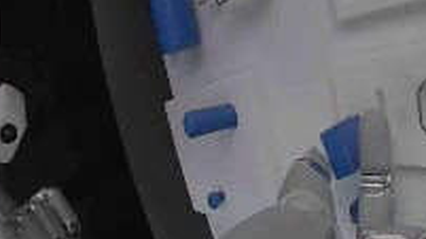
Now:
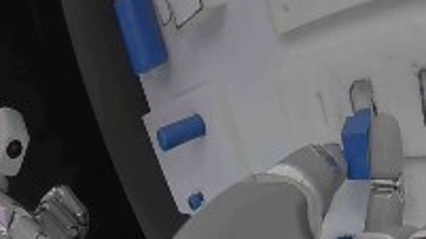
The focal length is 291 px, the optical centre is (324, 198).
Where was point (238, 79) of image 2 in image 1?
[281, 69]
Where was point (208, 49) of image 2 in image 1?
[249, 34]
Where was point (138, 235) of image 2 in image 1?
[147, 235]
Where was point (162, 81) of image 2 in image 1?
[190, 66]
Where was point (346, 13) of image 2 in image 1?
[420, 6]
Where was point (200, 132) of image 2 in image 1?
[230, 122]
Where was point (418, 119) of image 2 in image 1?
out of view
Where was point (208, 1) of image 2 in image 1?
out of view
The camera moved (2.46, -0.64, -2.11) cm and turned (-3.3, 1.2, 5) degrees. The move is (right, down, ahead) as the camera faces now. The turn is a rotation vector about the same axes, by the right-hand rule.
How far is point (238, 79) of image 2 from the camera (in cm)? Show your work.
In image 1: (281, 69)
Lens distortion: too large to triangulate
Depth by eye ≈ 20.2 cm
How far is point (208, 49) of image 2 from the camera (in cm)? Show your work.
In image 1: (249, 34)
Lens distortion: too large to triangulate
Depth by eye ≈ 20.5 cm
